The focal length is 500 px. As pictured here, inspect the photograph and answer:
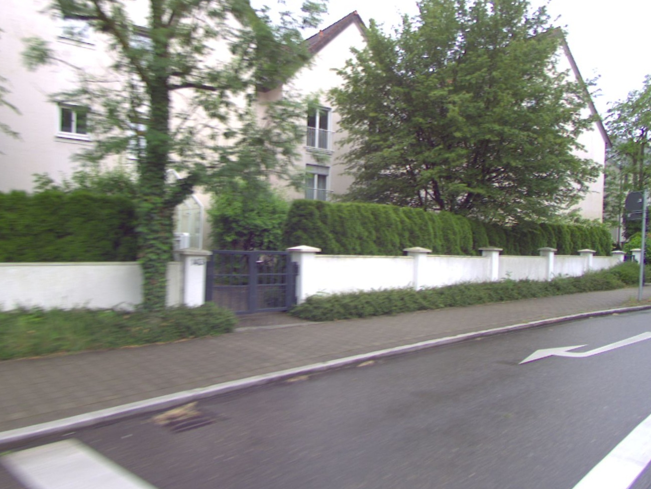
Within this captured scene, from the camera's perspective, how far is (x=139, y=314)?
7517mm

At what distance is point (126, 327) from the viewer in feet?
23.0

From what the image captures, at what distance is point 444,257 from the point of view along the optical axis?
13.9 meters

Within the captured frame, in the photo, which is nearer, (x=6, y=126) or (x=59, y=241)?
(x=59, y=241)

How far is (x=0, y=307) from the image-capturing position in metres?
6.52

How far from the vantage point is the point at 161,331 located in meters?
7.22

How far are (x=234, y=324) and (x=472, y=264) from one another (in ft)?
29.6

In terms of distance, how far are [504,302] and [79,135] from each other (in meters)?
12.5

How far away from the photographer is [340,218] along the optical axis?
37.8ft

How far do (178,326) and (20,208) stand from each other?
2.93 meters

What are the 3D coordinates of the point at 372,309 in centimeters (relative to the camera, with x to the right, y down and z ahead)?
(95, 128, 1040)

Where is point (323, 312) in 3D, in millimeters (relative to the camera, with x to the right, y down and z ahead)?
(-61, 1254, 9562)

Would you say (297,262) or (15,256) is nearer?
(15,256)

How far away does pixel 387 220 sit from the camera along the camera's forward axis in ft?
42.0

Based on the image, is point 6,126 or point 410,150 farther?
point 410,150

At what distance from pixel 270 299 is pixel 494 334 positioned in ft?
15.1

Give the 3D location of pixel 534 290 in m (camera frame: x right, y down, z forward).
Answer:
(6.20, 1.33, 15.75)

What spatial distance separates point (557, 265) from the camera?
748 inches

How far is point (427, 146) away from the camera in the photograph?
18002 mm

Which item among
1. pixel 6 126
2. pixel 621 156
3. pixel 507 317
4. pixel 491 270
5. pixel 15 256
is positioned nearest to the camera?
pixel 15 256

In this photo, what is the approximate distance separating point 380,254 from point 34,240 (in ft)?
24.5

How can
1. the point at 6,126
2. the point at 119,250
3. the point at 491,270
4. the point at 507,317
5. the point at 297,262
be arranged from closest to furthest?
the point at 119,250 < the point at 297,262 < the point at 507,317 < the point at 6,126 < the point at 491,270

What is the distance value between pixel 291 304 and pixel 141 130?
4.56m
